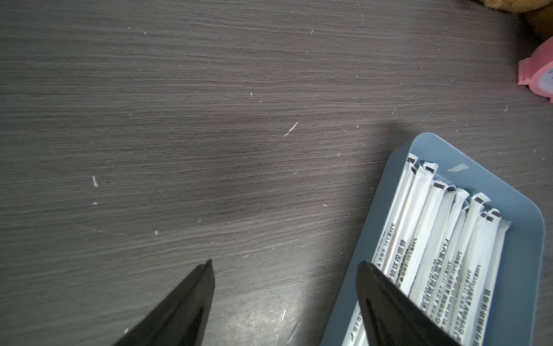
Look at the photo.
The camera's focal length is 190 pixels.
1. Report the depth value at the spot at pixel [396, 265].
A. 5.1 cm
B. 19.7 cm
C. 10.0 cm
B
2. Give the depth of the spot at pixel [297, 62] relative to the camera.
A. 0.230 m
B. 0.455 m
A
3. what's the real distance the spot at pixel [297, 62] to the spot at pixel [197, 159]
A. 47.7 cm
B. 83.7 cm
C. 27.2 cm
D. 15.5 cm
D
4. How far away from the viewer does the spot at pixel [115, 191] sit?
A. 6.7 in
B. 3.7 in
A
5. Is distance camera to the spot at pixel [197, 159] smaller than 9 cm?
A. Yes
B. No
B
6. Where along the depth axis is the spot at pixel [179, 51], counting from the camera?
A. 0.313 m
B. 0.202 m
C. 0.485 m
B
